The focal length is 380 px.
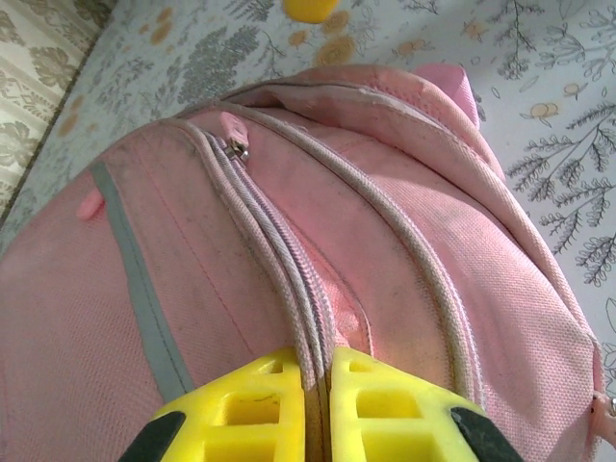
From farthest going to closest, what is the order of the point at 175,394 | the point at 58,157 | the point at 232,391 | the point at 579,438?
the point at 58,157 > the point at 175,394 > the point at 579,438 > the point at 232,391

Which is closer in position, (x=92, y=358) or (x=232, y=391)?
(x=232, y=391)

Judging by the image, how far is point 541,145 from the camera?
0.209 m

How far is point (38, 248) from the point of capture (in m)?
0.195

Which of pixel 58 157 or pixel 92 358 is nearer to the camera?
pixel 92 358

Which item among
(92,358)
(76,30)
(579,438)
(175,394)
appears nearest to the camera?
(579,438)

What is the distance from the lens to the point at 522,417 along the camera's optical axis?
0.092m

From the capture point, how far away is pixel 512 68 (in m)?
0.237

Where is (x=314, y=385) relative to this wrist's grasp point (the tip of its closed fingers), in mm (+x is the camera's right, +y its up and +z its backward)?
(-1, 2, 15)

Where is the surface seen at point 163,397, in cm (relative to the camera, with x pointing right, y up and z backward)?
(-4.6, -5.2, -11.5)

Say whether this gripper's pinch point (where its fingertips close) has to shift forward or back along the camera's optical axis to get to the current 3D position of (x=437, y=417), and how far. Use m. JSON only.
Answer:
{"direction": "back", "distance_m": 0.033}

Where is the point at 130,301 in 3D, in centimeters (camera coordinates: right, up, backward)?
(-6.8, -2.6, -14.0)

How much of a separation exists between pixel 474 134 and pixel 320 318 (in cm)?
11.4

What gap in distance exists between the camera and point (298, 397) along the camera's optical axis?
0.226ft

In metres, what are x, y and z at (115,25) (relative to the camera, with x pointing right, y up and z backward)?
(-0.312, 0.328, -0.590)

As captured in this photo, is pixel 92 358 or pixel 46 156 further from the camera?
pixel 46 156

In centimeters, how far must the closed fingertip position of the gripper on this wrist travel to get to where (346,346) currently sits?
0.9

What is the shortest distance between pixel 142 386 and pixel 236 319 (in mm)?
41

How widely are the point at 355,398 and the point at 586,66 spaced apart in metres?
0.247

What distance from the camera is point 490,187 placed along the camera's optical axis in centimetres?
12.5

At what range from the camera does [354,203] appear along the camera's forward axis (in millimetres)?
122

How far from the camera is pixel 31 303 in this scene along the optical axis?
0.571 feet

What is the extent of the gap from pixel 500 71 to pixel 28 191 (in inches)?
21.75

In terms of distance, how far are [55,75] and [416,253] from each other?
26.45 inches

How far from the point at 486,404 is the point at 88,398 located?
0.129 metres

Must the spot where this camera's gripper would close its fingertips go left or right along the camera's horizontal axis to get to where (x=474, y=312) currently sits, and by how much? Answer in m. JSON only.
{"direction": "right", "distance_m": 0.043}

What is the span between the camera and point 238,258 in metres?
0.121
